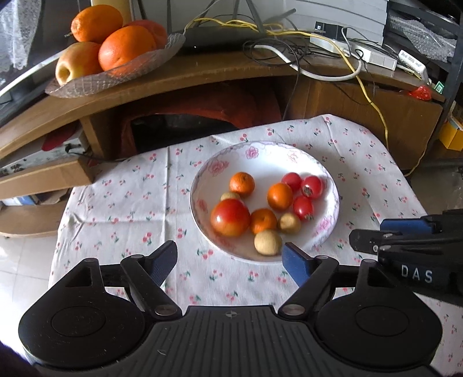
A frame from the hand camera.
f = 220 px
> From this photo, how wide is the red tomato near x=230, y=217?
Roughly 4.3 centimetres.
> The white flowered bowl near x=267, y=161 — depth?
Roughly 31.5 centimetres.
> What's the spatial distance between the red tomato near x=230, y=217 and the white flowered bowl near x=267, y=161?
Roughly 12.9 centimetres.
